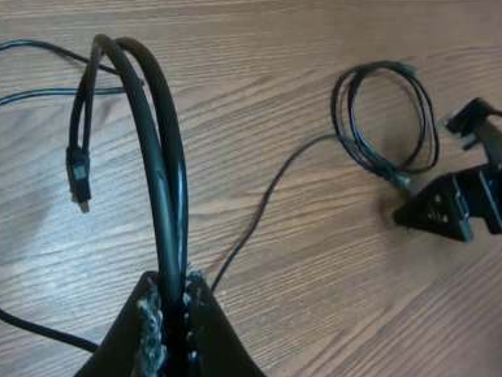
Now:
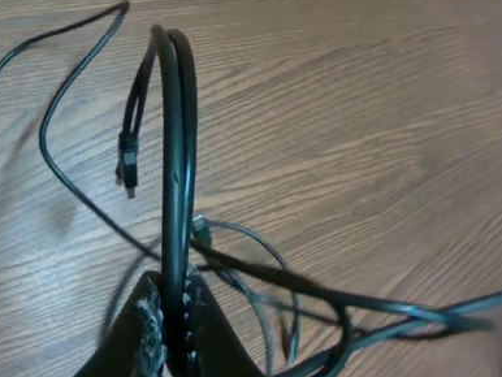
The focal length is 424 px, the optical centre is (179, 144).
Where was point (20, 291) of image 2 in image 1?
[50, 279]
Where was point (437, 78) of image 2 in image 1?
[461, 97]
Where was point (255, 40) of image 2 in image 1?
[284, 50]
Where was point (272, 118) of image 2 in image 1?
[297, 127]
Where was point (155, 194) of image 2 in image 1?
hidden
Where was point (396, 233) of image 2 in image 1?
[414, 247]
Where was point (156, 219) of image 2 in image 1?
hidden
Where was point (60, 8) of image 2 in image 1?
[100, 9]
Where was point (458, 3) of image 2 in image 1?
[484, 23]
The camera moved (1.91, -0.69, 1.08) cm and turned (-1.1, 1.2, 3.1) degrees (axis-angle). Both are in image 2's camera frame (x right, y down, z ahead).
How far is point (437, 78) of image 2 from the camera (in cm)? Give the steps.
Match in image 1: (461, 97)
Lens distortion: small
With the camera's turn undone = (461, 97) rotated by (1.1, -1.2, -3.1) degrees = (446, 75)
Parallax in x = 446 - 437 = 9 px, too small to triangulate
Depth by eye ≈ 62.1 cm
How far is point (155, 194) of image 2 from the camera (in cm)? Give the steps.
Match in image 1: hidden, so can't triangulate
Depth by eye ≈ 39.7 cm
